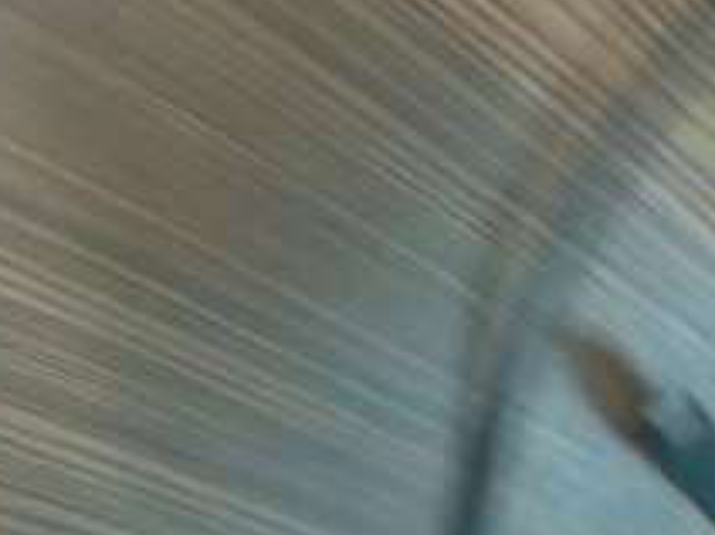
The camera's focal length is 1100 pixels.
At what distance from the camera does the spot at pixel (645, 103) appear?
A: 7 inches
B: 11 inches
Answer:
A
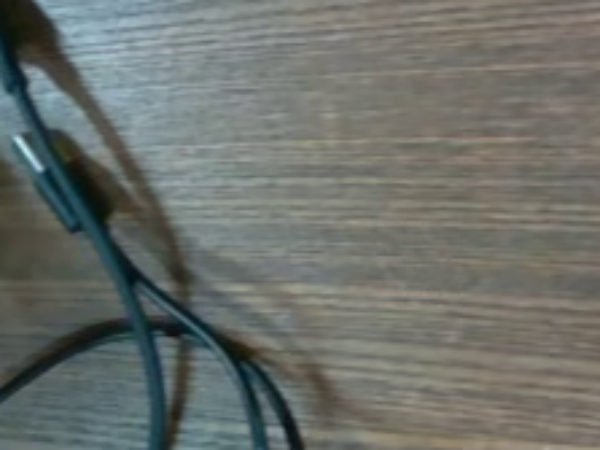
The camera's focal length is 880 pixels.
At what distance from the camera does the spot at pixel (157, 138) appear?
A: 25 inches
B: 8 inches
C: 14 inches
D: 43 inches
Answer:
B
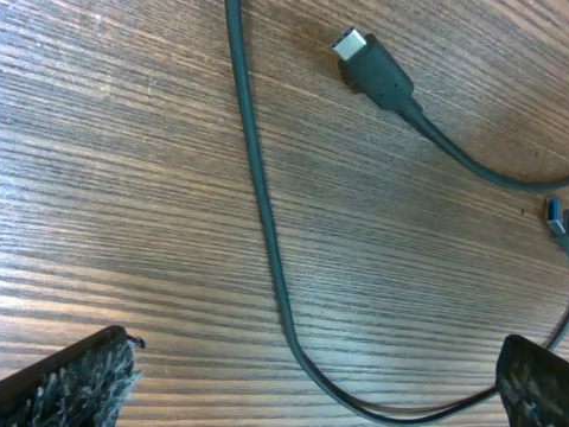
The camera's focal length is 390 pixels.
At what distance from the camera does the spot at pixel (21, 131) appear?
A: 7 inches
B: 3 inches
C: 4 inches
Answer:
C
